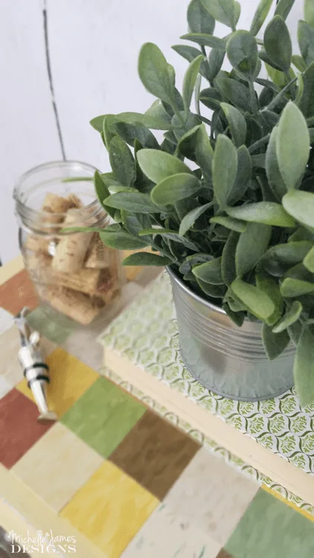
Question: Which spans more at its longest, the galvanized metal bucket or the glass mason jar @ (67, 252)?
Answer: The glass mason jar is the larger one.

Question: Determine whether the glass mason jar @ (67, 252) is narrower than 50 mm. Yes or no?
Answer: no

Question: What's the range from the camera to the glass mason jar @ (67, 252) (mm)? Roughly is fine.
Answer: Around 501 mm.

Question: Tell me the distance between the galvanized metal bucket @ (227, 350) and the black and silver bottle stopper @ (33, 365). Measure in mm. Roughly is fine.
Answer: Around 164 mm.

